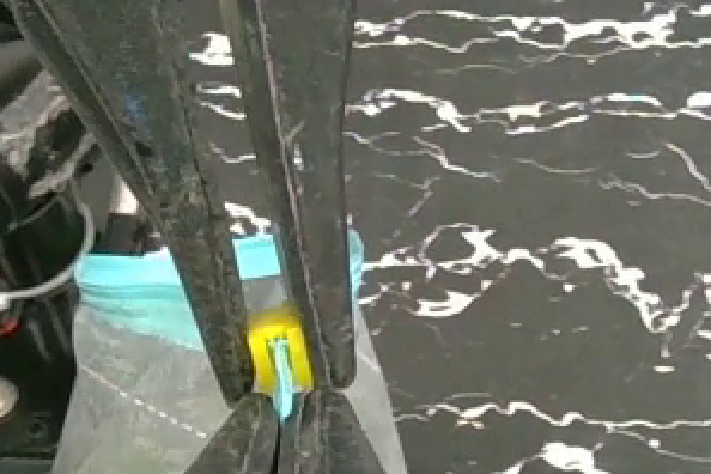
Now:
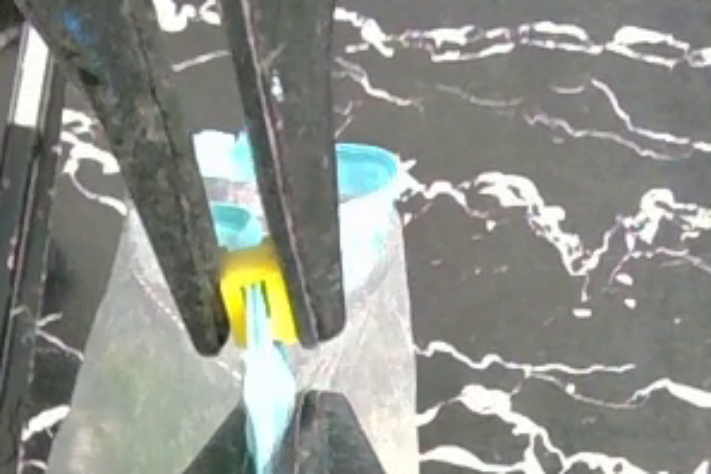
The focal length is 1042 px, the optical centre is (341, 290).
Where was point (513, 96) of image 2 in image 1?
[588, 164]
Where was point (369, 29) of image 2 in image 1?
[445, 109]
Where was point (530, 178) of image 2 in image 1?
[606, 241]
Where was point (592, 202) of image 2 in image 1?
[670, 261]
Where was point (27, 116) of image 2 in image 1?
[128, 205]
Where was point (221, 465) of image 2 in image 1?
on the gripper
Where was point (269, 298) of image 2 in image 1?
moved
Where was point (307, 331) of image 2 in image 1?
moved
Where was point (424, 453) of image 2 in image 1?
out of view
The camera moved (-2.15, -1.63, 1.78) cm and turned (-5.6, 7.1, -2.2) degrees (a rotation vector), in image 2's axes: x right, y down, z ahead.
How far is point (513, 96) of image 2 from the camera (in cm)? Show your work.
Same point in image 1: (588, 164)
Lens distortion: small
With the camera's turn undone = (588, 164) rotated by (5.6, -7.1, 2.2) degrees = (464, 70)
Parallax in x = 464 - 513 = -49 px
Pixels from centre = 464 - 341 = 123 px
Depth = (focal length · move right - pixels from centre · move ahead) / parallax = (1042 · (-2.15) - 123 · 1.78) / (-49) = (-2240.3 - 218.94) / (-49) = -2459.24 / (-49) = 50.2 cm
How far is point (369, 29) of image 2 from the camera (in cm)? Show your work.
Same point in image 1: (445, 109)
Lens distortion: small
With the camera's turn undone = (445, 109) rotated by (5.6, -7.1, 2.2) degrees = (325, 5)
Parallax in x = 325 - 369 = -44 px
Pixels from centre = 325 - 341 = -16 px
Depth = (focal length · move right - pixels from centre · move ahead) / parallax = (1042 · (-2.15) - (-16) · 1.78) / (-44) = (-2240.3 - (-28.48)) / (-44) = -2211.82 / (-44) = 50.3 cm
